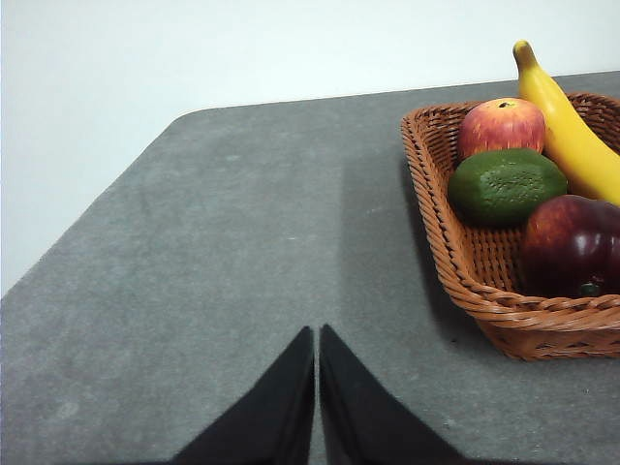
Which is closest to the camera between the spot at pixel (79, 130) and the spot at pixel (131, 311)? Use a full sentence.
Answer:
Between the spot at pixel (79, 130) and the spot at pixel (131, 311), the one more in the foreground is the spot at pixel (131, 311).
Need depth of the spot at pixel (114, 101) from the camera. I need it in cm. Roughly is fine. Use a full sentence.
Answer:
The estimated depth of the spot at pixel (114, 101) from the camera is 72 cm.
Estimate how far the spot at pixel (79, 130) lies from the spot at pixel (545, 225) in the physical scene. I need it in cm. Roughly is fine. Reply in plain English.
Answer:
Straight-line distance, the spot at pixel (545, 225) to the spot at pixel (79, 130): 74 cm.
Depth to the spot at pixel (141, 247), please. I need it in cm. Roughly is fine. Use a full sentence.
Answer:
The spot at pixel (141, 247) appears at a camera distance of 39 cm.
Answer this for the image: the spot at pixel (335, 391) closer to the camera than the spot at pixel (545, 225)?
Answer:
yes
Give an estimate of the distance between the spot at pixel (114, 101) and the spot at pixel (335, 391). I need it in cm. Roughly is fine. Use a full sentence.
Answer:
distance from the spot at pixel (114, 101) to the spot at pixel (335, 391) is roughly 75 cm
So how far away from us is the spot at pixel (101, 121) in this picture (cm)? Roughly is fine. Use a full sentence.
Answer:
Relative to the camera, the spot at pixel (101, 121) sits at a depth of 73 cm.
What's the straight distance from the spot at pixel (101, 121) over to the spot at pixel (131, 311) (cm)? Roughly is fine. Use a full sentence.
Answer:
Measured in 3D, the distance from the spot at pixel (101, 121) to the spot at pixel (131, 311) is 53 cm.
